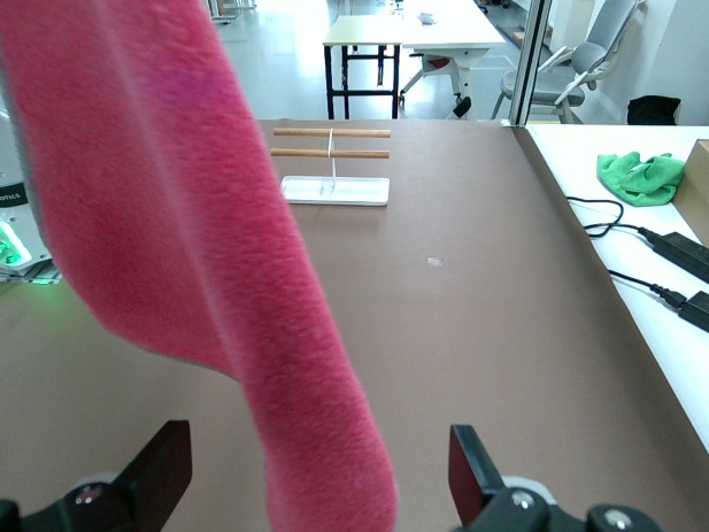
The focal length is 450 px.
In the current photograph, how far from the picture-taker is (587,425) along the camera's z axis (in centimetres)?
50.9

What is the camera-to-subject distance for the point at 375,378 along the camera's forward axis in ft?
1.873

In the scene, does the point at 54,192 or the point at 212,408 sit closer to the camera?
the point at 54,192

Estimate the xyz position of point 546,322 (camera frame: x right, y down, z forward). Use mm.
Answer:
(278, 82, 643)

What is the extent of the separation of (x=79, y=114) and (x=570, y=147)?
1190mm

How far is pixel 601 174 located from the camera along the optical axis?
0.986m

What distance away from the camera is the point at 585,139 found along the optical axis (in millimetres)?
1167

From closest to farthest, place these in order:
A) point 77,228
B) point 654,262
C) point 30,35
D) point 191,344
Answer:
point 30,35
point 77,228
point 191,344
point 654,262

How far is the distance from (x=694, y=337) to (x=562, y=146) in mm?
656

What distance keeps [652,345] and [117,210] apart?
67.8 cm

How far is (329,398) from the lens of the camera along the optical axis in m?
0.125

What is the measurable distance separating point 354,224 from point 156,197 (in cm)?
70.5

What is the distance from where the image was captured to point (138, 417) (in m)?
0.532

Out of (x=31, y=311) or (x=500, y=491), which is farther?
(x=31, y=311)

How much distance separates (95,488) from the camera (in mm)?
108

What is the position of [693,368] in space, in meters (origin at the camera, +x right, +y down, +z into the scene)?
(0.443, 0.134, 0.575)

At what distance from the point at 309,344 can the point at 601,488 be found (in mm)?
472

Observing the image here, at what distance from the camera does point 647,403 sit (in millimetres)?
531

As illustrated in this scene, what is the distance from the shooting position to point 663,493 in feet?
1.468

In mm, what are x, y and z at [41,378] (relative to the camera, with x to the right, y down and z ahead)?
(-415, 150, 582)

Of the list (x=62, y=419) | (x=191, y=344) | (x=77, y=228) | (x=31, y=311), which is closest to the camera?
(x=77, y=228)

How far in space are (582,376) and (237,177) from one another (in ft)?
1.893
